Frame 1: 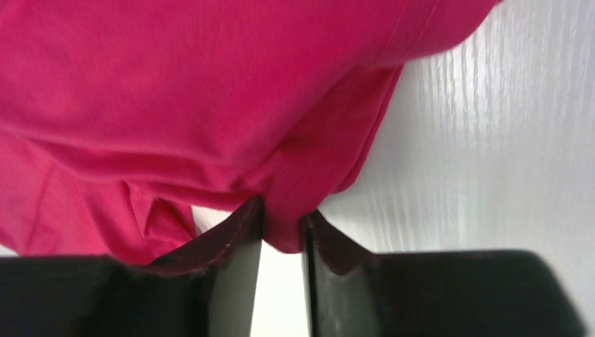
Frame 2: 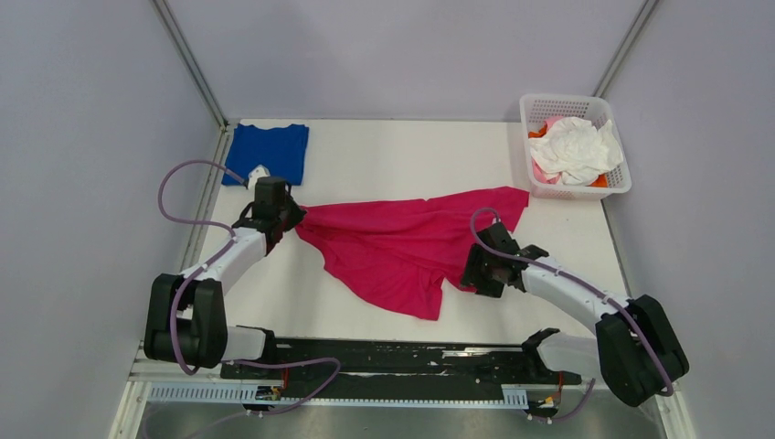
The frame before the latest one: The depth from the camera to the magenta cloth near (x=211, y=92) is 12.4 cm.
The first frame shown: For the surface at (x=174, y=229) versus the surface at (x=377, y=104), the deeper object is the surface at (x=174, y=229).
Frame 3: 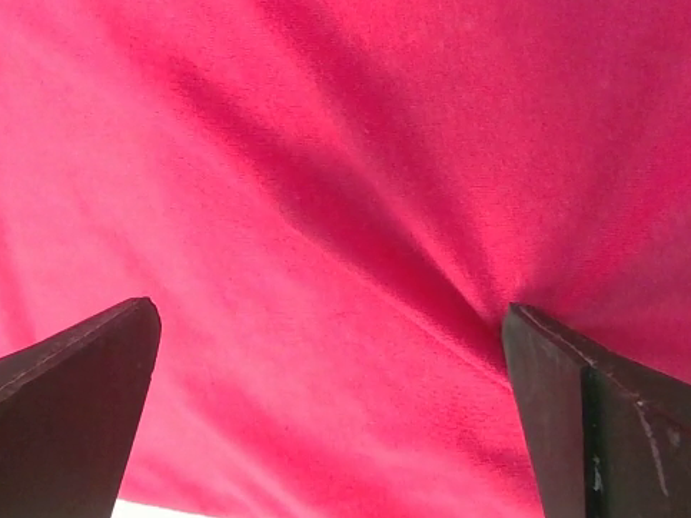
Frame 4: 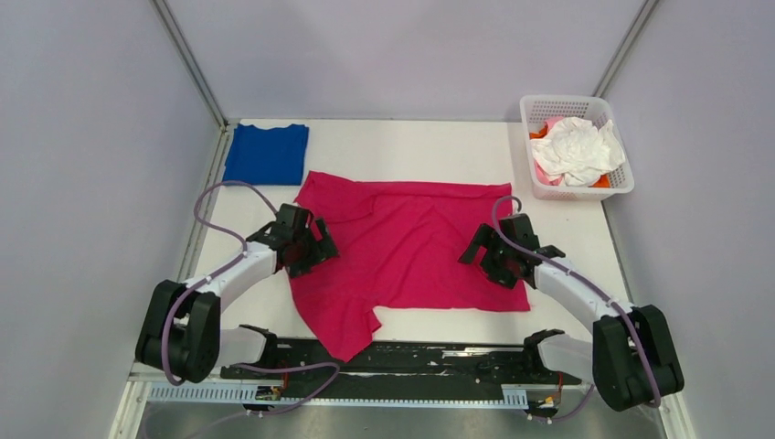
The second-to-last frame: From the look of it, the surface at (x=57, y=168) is 20.4 cm from the camera.
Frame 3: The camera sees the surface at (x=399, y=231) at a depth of 15.3 cm.
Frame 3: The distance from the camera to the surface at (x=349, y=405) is 18.5 cm.
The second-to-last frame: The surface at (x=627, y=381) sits 9.1 cm from the camera.
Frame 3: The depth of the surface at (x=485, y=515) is 18.2 cm.
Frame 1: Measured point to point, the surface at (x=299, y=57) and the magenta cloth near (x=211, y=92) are 4.1 cm apart.
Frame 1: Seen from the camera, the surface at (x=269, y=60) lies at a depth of 11.1 cm.
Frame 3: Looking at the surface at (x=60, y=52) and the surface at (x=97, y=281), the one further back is the surface at (x=97, y=281).
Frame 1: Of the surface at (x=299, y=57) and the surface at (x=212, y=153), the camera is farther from the surface at (x=212, y=153).
